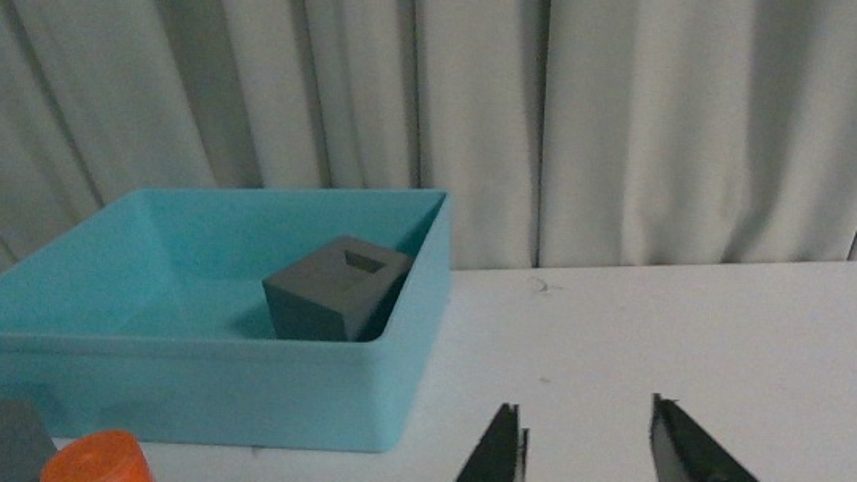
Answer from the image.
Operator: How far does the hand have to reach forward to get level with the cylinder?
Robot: 148 millimeters.
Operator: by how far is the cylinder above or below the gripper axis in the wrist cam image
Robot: Roughly 184 millimeters down.
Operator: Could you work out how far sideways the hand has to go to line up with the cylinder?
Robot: 220 millimeters left or so.
